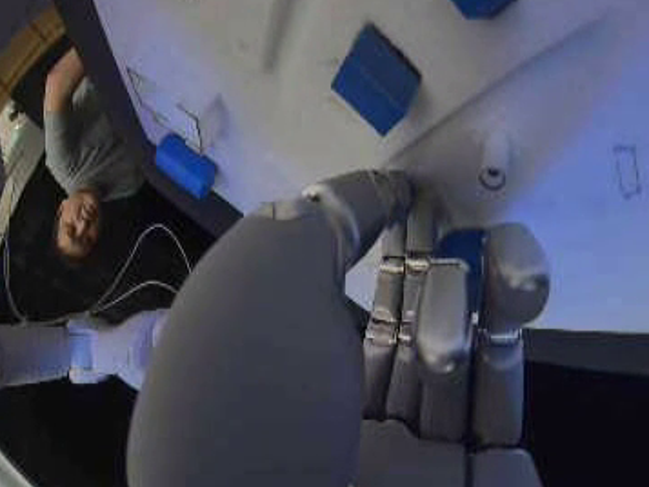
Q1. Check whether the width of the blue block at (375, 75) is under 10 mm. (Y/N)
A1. N.

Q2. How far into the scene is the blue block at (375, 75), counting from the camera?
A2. It's roughly 2.3 in from the lens.

